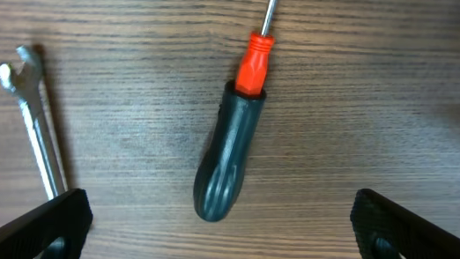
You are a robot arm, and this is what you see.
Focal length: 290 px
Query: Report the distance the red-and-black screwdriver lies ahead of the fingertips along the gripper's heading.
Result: 3.4 cm
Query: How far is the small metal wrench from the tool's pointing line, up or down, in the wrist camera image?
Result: 2.8 cm up
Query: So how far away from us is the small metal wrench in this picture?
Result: 11.5 cm
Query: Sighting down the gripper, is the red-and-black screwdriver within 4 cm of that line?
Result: yes
